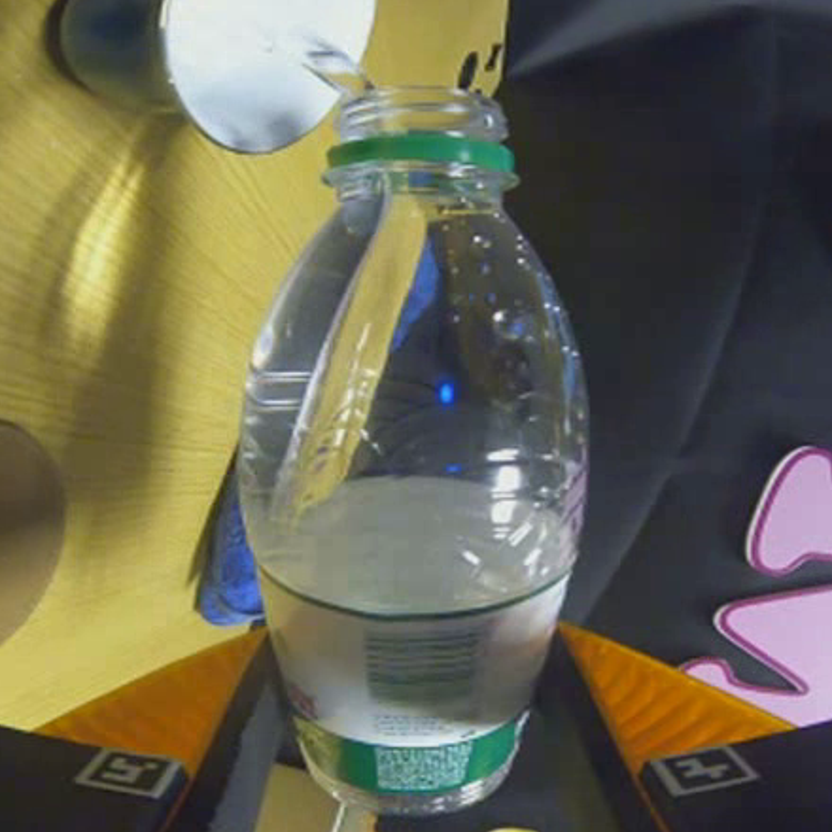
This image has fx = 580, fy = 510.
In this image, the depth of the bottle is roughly 3.5 inches.
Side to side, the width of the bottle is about 2.4 inches.
